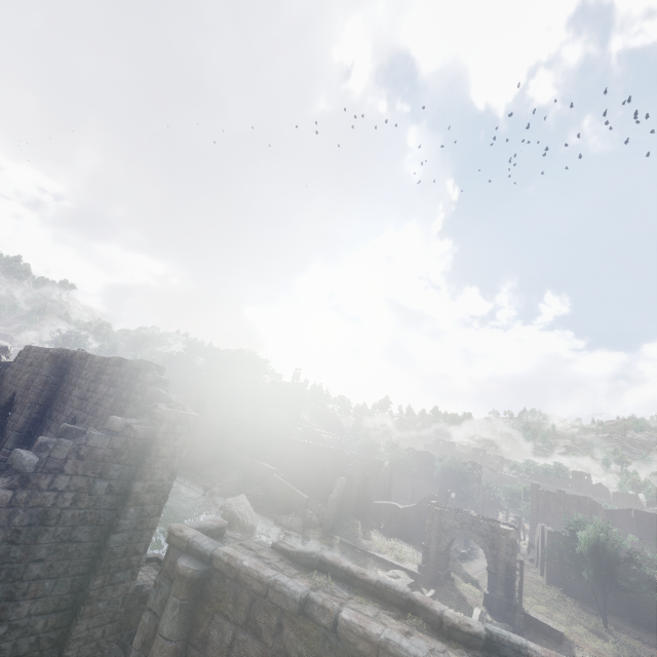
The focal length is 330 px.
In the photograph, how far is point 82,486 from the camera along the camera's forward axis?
9.12 metres

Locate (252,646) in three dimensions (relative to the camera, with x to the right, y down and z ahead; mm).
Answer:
(-1326, 5508, 5695)

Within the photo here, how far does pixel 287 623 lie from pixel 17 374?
74.6ft

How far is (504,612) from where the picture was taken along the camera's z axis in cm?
2645

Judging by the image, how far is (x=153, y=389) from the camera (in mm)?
11977

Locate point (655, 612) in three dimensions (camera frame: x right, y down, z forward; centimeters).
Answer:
(3403, 2954, 3419)

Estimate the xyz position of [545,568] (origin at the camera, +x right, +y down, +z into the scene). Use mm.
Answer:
(25735, 28412, 38938)

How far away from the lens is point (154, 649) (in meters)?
6.07

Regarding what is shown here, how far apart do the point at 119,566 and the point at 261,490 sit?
34.4 metres

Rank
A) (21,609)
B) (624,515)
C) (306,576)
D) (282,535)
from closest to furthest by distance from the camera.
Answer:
(306,576) < (21,609) < (282,535) < (624,515)

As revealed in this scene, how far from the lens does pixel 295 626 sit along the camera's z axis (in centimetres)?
552

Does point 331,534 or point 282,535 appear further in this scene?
point 331,534

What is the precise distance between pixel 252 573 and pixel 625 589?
132 ft

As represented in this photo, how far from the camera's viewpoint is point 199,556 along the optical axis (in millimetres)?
6785

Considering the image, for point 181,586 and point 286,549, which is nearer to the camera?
point 181,586

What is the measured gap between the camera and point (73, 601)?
9008 mm

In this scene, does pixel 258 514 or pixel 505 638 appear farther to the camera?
pixel 258 514

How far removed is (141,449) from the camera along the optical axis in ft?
34.0

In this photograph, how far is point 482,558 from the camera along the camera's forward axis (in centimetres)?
4291

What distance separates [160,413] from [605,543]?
4120 centimetres

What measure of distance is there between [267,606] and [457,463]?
7329 centimetres

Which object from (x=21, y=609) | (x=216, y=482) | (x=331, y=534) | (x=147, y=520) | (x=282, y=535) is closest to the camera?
(x=21, y=609)

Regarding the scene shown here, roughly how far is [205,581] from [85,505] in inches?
202
